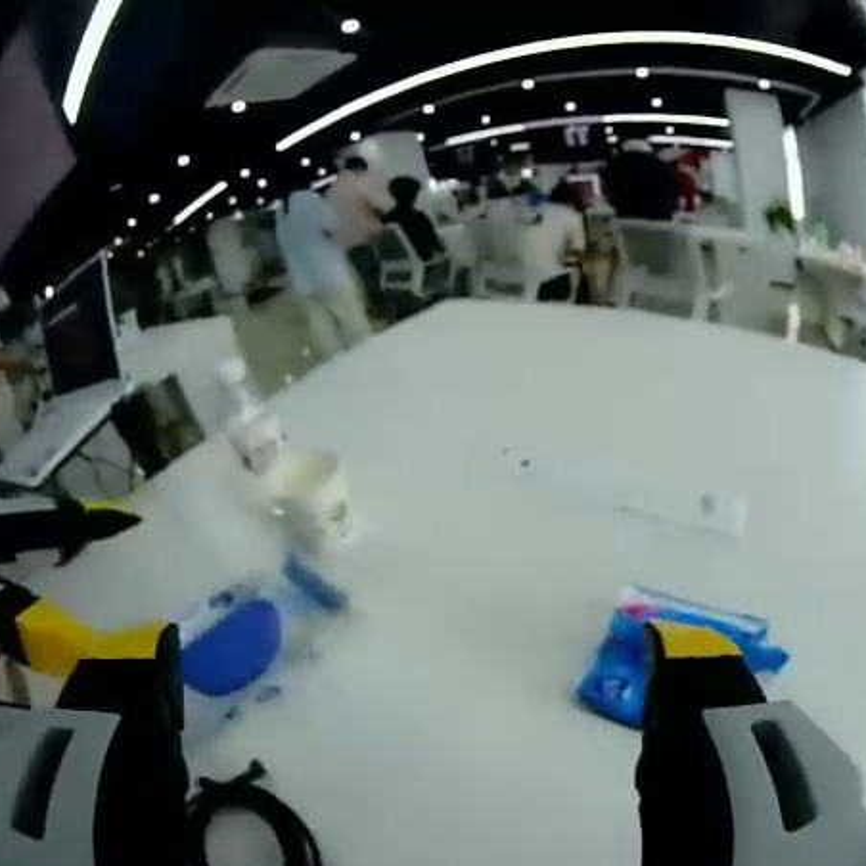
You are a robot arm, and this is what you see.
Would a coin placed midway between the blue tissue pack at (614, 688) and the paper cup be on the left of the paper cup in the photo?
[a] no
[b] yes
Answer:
[a]
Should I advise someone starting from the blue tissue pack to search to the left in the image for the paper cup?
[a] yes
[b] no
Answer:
[a]
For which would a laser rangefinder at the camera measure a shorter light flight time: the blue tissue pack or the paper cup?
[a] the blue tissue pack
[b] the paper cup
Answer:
[a]
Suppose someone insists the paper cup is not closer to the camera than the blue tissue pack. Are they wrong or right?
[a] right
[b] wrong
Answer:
[a]
